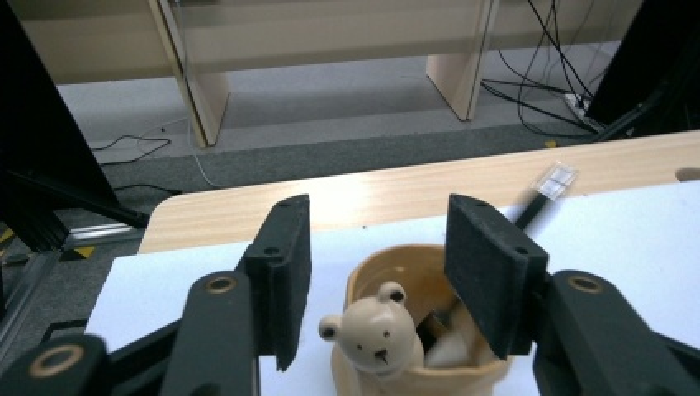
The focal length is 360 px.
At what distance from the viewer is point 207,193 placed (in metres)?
0.366

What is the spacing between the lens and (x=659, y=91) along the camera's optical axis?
1.147 meters

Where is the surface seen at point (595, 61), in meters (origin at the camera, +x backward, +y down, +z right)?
(-1.587, -0.608, 1.108)

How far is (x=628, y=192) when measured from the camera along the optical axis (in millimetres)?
321

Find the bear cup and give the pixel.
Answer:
[413,329]

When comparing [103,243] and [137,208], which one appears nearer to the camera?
[103,243]

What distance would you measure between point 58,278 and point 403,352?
1396 millimetres

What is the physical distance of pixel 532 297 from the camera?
7.3 cm

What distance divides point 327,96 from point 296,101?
17.3 cm

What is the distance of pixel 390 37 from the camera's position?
1.401 metres

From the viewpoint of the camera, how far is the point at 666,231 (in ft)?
0.934

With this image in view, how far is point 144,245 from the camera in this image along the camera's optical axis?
0.318m

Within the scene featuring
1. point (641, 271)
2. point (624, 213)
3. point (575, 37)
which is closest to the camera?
point (641, 271)

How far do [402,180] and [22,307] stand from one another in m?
1.242

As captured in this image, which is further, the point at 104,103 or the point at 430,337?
the point at 104,103

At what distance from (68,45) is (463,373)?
166.3 centimetres

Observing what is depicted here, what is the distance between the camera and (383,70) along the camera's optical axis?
2.190m

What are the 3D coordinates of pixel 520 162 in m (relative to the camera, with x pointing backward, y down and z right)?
(-0.390, -0.038, 0.190)
